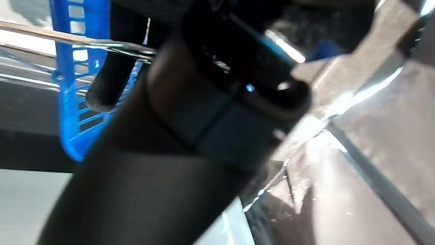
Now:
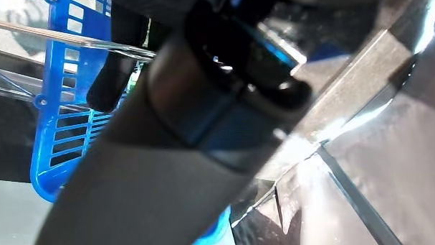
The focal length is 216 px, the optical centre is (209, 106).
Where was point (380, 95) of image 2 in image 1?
[388, 64]
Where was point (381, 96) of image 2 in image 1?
[389, 64]
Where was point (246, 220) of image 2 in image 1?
[258, 203]
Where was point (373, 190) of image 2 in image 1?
[384, 160]
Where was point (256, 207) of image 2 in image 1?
[268, 190]
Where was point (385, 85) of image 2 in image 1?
[392, 52]
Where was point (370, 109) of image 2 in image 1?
[379, 79]
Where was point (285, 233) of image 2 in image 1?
[298, 212]
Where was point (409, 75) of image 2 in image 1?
[417, 40]
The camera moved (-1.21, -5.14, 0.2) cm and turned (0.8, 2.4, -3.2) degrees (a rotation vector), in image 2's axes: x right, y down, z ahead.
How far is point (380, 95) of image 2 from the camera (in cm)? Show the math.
Match in image 1: (388, 64)
Lens distortion: small
Without the rotation = (388, 64) rotated by (-0.8, -2.4, 3.2) degrees = (375, 78)
Parallax in y = 78 - 95 = -17 px
Pixels from centre = 78 - 106 = -28 px
Depth = (focal length * move down - pixels from centre * move ahead) / parallax = (216 * (-5.14) - (-28) * 0.2) / (-17) = (-1110.24 - (-5.6)) / (-17) = -1104.64 / (-17) = 65.0 cm
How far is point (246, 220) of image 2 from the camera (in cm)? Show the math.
Match in image 1: (258, 203)
Lens distortion: small
Without the rotation = (258, 203) rotated by (-0.8, -2.4, 3.2) degrees = (243, 208)
Parallax in y = 208 - 220 = -12 px
Pixels from centre = 208 - 106 = 102 px
Depth = (focal length * move down - pixels from centre * move ahead) / parallax = (216 * (-5.14) - 102 * 0.2) / (-12) = (-1110.24 - 20.4) / (-12) = -1130.64 / (-12) = 94.2 cm
